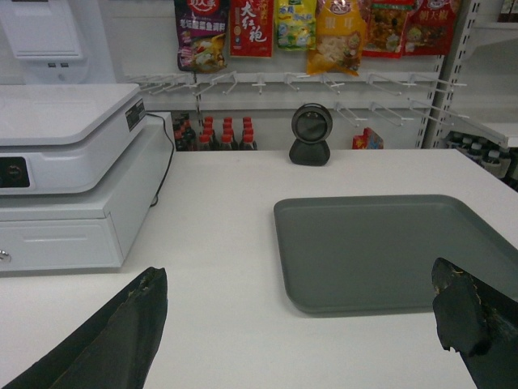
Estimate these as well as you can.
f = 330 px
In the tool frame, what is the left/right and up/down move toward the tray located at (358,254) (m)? 0.13 meters right and 0.24 meters down
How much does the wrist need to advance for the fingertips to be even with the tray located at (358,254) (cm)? 30 centimeters
